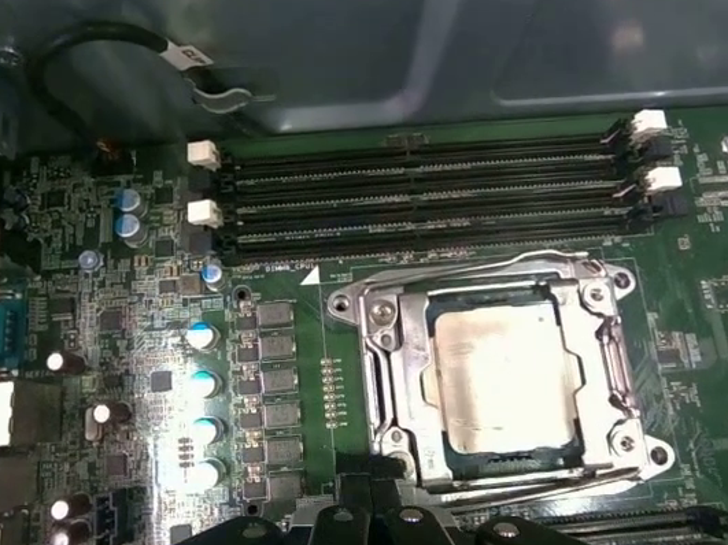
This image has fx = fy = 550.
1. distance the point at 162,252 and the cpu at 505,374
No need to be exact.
5 inches
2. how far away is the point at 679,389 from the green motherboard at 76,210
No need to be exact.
8 inches
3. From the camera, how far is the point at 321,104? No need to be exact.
7 inches
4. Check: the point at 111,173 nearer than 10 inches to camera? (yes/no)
Yes
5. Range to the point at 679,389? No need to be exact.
7 inches
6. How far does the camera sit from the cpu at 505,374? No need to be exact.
7 inches
